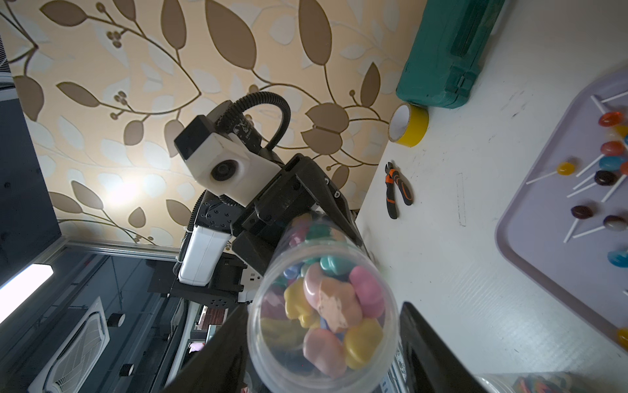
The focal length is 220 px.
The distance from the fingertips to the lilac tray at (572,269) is 30.2 cm.
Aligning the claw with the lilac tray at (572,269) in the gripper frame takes 26.6 cm to the right and 8.4 cm down.
